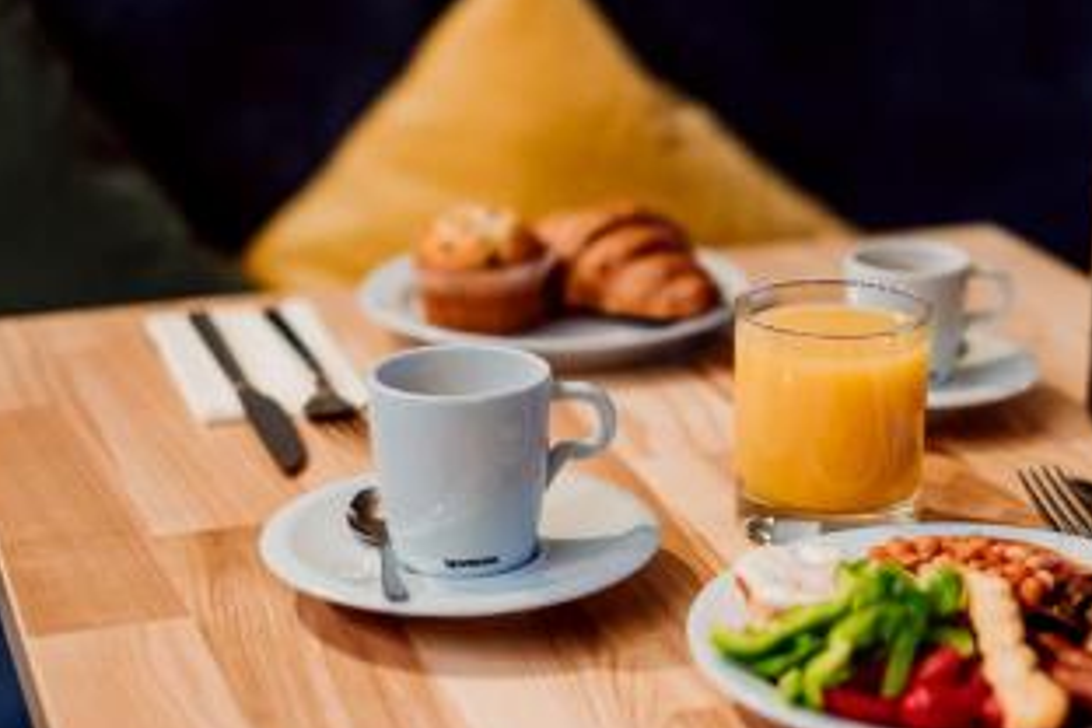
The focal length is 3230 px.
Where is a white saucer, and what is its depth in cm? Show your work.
Pixel: (551, 579)
Edge pixels: (264, 561), (656, 547)
Size in the image = sqrt((656 - 264)^2 + (561 - 547)^2) = 392 px
Actual size ≈ 15.8 cm
Distance = focal length * actual size / size in the image = 3230 * 15.8 / 392 = 130.2 cm
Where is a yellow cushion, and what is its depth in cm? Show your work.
Pixel: (519, 131)
Edge pixels: (253, 243), (701, 110)
Size in the image = sqrt((701 - 253)^2 + (243 - 110)^2) = 467 px
Actual size ≈ 30.3 cm
Distance = focal length * actual size / size in the image = 3230 * 30.3 / 467 = 209.6 cm
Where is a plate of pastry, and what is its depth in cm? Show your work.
Pixel: (558, 285)
Edge pixels: (362, 281), (747, 285)
Size in the image = sqrt((747 - 362)^2 + (285 - 281)^2) = 385 px
Actual size ≈ 19.1 cm
Distance = focal length * actual size / size in the image = 3230 * 19.1 / 385 = 160.2 cm
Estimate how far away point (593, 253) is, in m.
1.609
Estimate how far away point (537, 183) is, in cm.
208.0
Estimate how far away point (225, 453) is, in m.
1.442
